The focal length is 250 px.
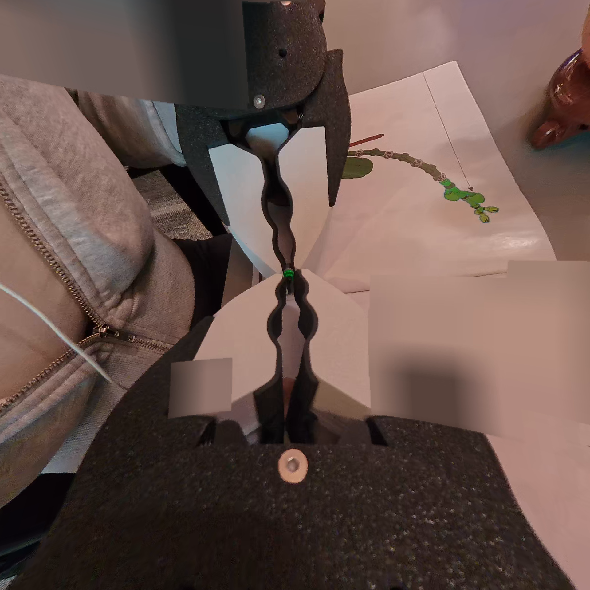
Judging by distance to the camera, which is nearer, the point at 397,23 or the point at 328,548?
the point at 328,548

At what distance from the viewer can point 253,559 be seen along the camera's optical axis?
0.039m

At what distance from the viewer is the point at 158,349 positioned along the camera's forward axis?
0.227m

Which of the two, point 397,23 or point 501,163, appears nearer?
point 501,163

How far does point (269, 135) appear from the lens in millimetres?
147

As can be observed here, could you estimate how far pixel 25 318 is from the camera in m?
0.142

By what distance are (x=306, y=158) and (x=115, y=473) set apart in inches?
5.74

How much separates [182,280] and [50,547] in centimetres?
24.5

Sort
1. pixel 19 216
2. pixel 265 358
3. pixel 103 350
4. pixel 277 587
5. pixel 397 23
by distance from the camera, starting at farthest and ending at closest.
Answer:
pixel 397 23 > pixel 103 350 > pixel 19 216 > pixel 265 358 > pixel 277 587

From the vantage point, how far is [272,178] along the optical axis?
179mm

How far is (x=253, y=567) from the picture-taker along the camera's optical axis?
0.038 metres

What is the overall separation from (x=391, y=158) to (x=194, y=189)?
13.33 inches

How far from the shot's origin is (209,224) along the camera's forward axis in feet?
1.657

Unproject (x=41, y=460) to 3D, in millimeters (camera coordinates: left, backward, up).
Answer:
(171, -167, -111)

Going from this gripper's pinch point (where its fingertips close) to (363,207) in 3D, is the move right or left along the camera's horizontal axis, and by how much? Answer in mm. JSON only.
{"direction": "right", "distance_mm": 50}

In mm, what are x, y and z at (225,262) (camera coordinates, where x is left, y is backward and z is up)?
(100, -356, 47)

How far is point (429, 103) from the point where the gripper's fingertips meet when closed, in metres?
0.188

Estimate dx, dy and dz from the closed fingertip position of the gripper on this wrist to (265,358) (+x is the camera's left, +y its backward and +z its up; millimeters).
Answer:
(8, 66, -30)

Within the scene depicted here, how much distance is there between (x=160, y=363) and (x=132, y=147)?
0.306 m

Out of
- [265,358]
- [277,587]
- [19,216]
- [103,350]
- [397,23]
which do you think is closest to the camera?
[277,587]

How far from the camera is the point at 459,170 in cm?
16.7

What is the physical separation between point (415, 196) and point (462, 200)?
2.8 cm

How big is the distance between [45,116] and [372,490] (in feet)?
0.875

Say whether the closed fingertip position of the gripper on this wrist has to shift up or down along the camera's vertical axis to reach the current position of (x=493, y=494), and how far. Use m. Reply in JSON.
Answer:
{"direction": "down", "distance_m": 0.050}

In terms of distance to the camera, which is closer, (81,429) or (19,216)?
(19,216)

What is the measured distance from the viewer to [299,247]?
0.148 m

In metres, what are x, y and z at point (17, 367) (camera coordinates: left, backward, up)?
(0.156, -0.139, -0.041)
